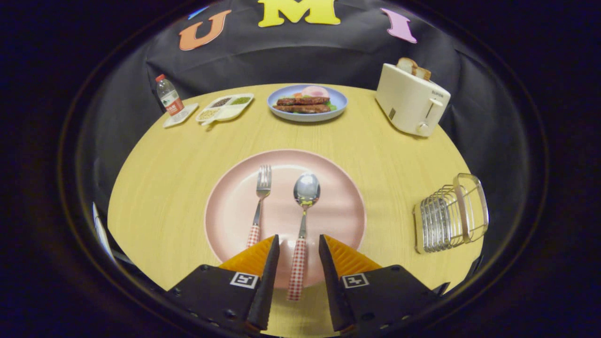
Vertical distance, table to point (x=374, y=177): 0 mm.
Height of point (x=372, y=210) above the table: 0 mm.
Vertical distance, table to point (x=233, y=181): 16 mm.
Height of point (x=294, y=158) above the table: 16 mm.
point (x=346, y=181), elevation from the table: 19 mm.
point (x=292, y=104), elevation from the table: 28 mm.
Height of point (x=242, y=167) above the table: 23 mm.
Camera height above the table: 191 mm.
